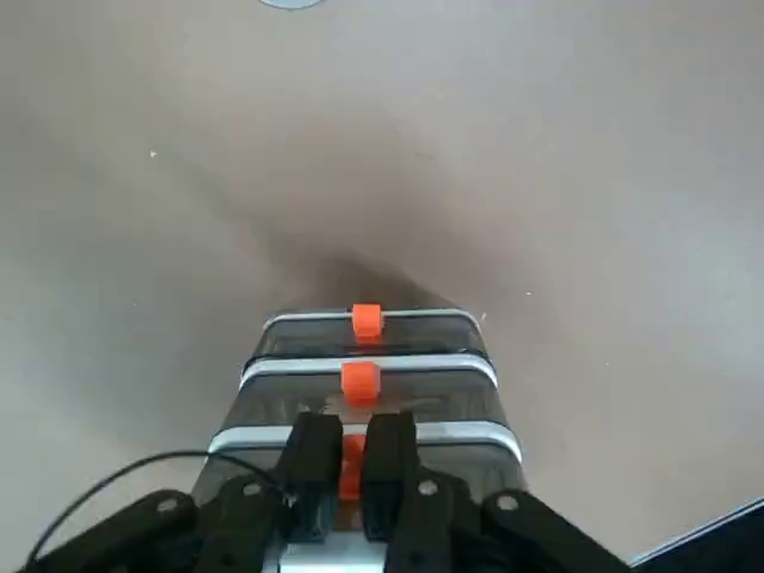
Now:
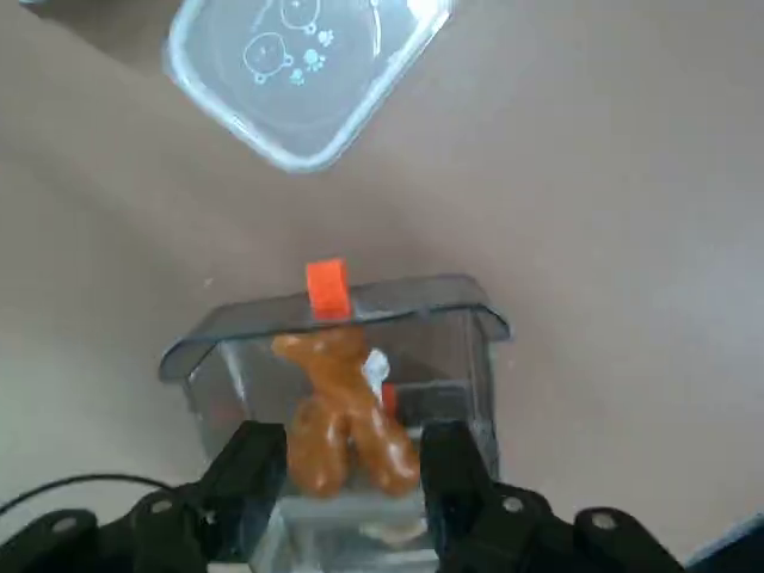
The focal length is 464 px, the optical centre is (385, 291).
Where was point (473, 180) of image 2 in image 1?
[508, 42]
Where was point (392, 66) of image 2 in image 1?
out of view
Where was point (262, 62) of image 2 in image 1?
out of view
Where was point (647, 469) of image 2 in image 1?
[663, 435]
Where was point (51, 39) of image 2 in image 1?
out of view
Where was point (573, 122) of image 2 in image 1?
out of view
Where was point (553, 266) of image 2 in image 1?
[594, 173]
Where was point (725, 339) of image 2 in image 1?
out of view
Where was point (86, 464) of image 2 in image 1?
out of view
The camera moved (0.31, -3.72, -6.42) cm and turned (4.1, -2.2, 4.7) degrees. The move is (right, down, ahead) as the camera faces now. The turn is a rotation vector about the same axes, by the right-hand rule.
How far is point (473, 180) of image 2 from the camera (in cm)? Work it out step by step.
In image 1: (508, 42)
Lens distortion: small
Without the rotation = (508, 42) rotated by (-4.1, 2.2, -4.7) degrees = (503, 71)
Shift in y = 71 - 180 = -109 px
Pixels from centre = 71 - 291 = -220 px
Depth = (focal length * move down - pixels from centre * move ahead) / shift = (464 * (-3.72) - (-220) * (-6.42)) / (-109) = (-1726.08 - 1412.4) / (-109) = -3138.48 / (-109) = 28.8 cm
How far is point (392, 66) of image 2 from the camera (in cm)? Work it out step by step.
In image 1: out of view, so can't triangulate
Estimated depth ≈ 26.1 cm
